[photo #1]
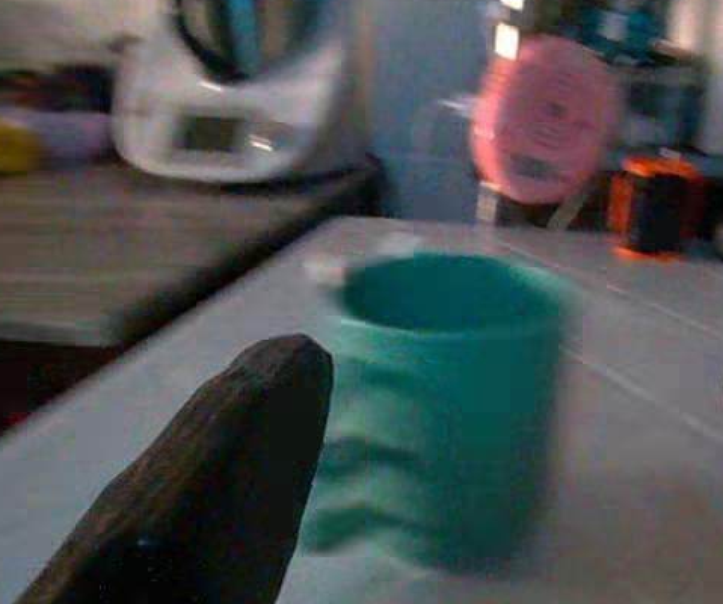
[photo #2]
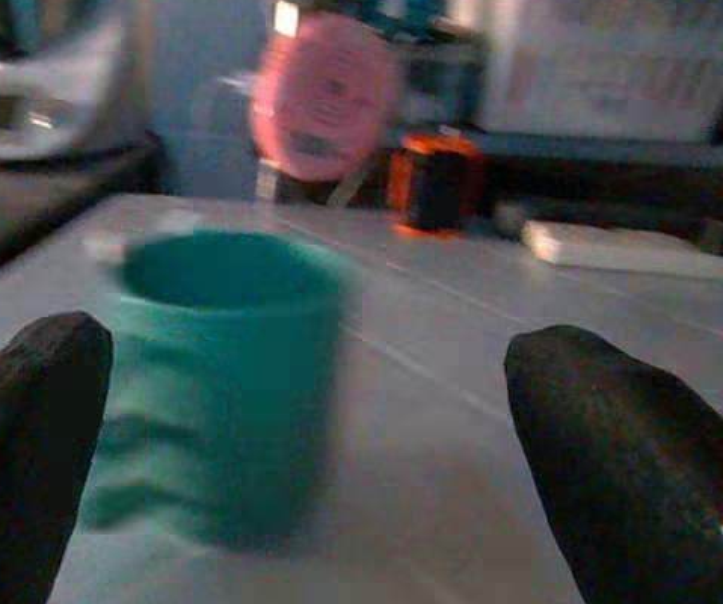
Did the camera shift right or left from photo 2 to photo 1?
Left

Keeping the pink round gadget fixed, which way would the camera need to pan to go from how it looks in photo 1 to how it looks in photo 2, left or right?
Right

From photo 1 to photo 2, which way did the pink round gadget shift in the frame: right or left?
Left

